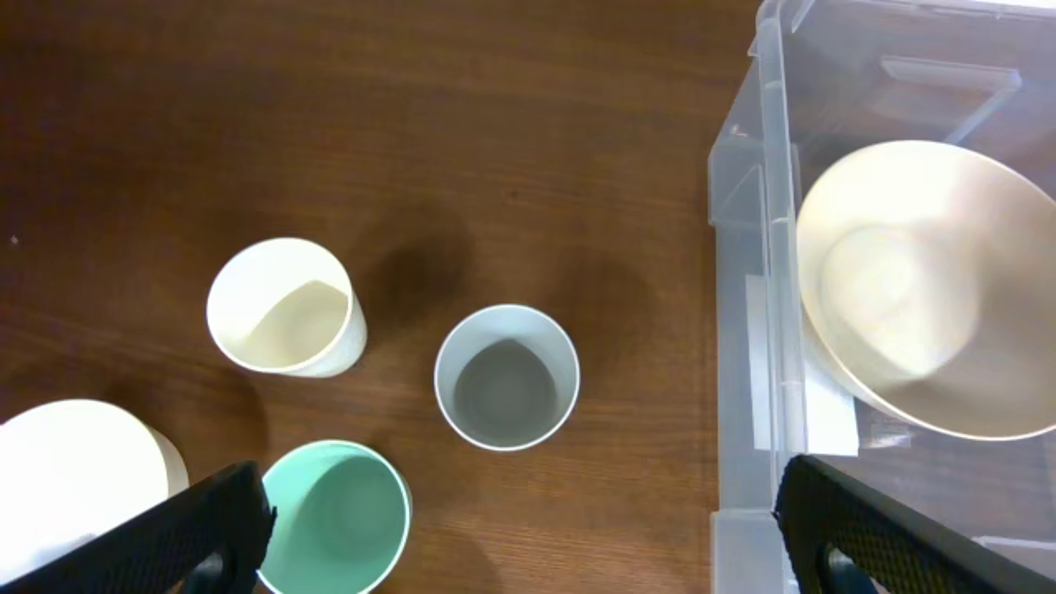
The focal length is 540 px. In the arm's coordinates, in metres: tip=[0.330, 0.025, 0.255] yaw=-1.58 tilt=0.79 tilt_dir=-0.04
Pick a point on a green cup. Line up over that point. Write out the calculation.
Green cup: pixel (339, 494)
Going straight down, the gripper lands at: (512, 484)
Offset right in the image ≈ -0.109 m
Offset up in the image ≈ -0.007 m
Image right, in the arm's axes = (cos(yaw), sin(yaw)) = (cos(-1.58), sin(-1.58)) = (-0.009, -1.000)
Image up, in the arm's axes = (-sin(yaw), cos(yaw)) = (1.000, -0.009)
Move = offset right × image right + offset up × image up = -0.109 × (-0.009, -1.000) + (-0.007) × (1.000, -0.009) = (-0.006, 0.109) m
Goal = tip + move = (0.330, 0.025) + (-0.006, 0.109) = (0.324, 0.134) m
Length of the move = √((-0.006)² + 0.109²) = 0.109 m
Already lined up (within 0.02 m)? 0.109 ≥ 0.02, so no
